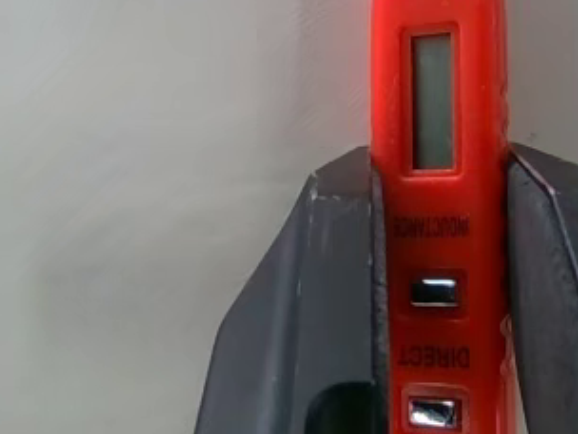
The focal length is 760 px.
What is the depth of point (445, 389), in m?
0.089
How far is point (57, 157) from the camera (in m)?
0.101
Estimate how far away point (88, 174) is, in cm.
10.1
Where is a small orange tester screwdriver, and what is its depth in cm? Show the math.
Location: (440, 117)
Edge pixels: (371, 77), (504, 74)
Size in pixels = √((504 - 371)² + (77 - 74)²) = 133 px
True size ≈ 1.6 cm
Depth = focal length × true size / size in pixels = 760 × 1.6 / 133 = 9.1 cm
